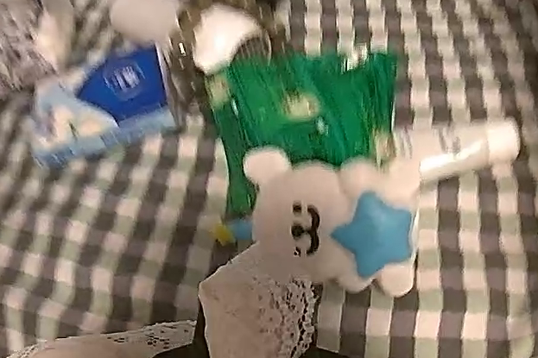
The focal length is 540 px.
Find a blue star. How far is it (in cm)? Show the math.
Pixel: (379, 231)
Edge pixels: (349, 251), (409, 210)
Size in pixels = sqrt((409 - 349)^2 + (251 - 210)^2) = 73 px
True size ≈ 2.5 cm
Distance from the camera = focal length * true size / size in pixels = 540 * 2.5 / 73 = 18.5 cm
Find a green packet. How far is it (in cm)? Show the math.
Pixel: (317, 107)
Edge pixels: (221, 141), (393, 113)
Size in pixels = sqrt((393 - 221)^2 + (141 - 113)^2) = 174 px
True size ≈ 7.7 cm
Distance from the camera = focal length * true size / size in pixels = 540 * 7.7 / 174 = 23.9 cm
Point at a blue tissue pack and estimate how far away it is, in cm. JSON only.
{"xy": [110, 103], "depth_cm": 25.0}
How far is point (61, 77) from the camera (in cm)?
27.1
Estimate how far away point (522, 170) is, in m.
0.224
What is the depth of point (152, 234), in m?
0.226
